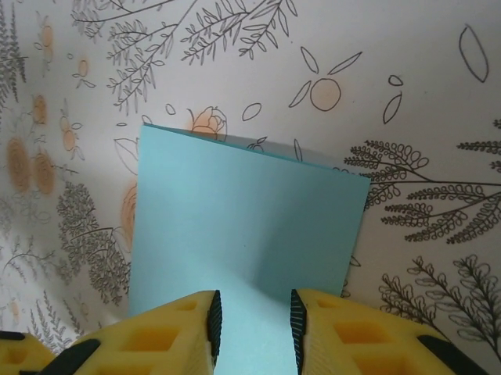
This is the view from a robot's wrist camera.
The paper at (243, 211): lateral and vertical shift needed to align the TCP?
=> 0.4 cm left / 1.9 cm up
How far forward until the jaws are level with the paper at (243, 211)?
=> 2.4 cm
